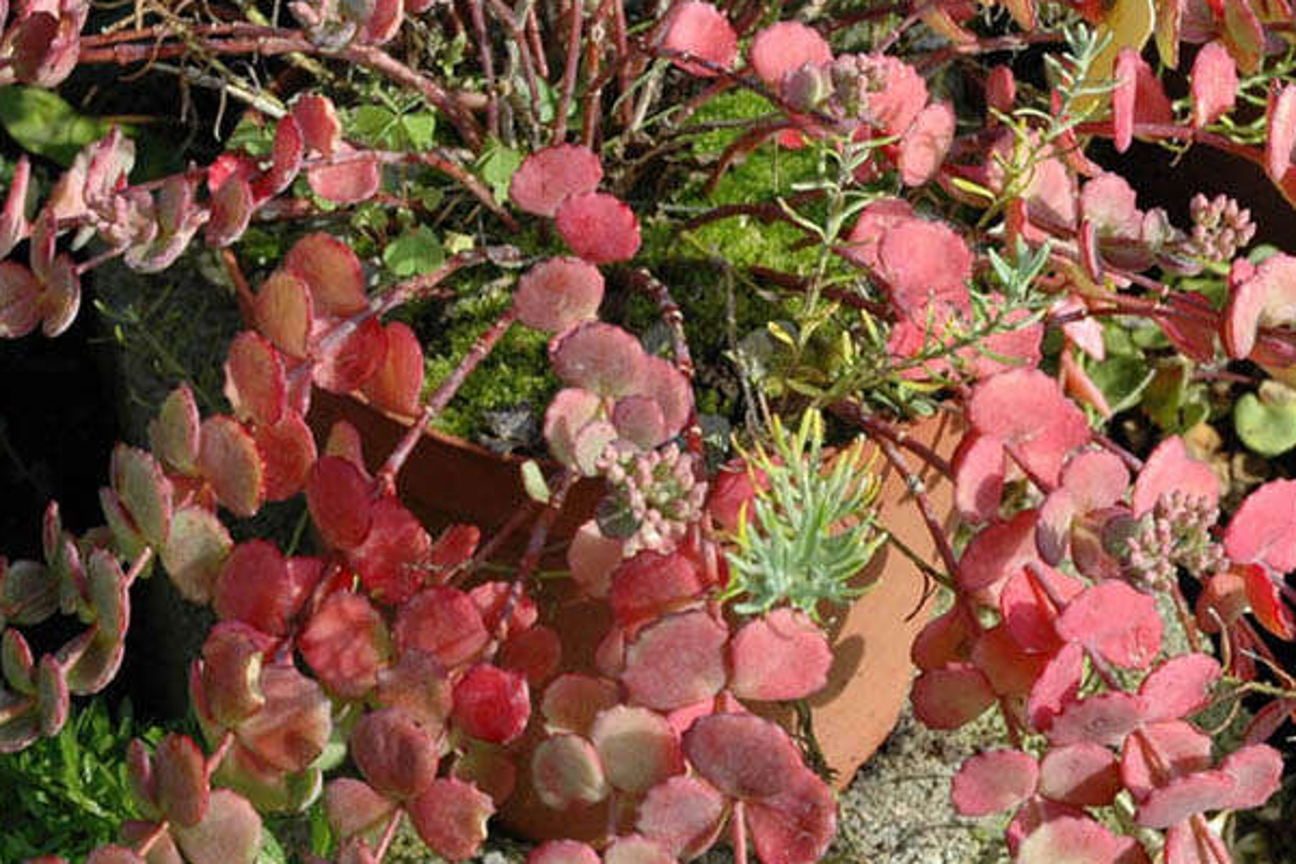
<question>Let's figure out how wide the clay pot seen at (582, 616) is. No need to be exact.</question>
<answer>138 millimetres</answer>
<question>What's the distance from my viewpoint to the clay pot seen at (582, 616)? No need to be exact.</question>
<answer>636 millimetres</answer>
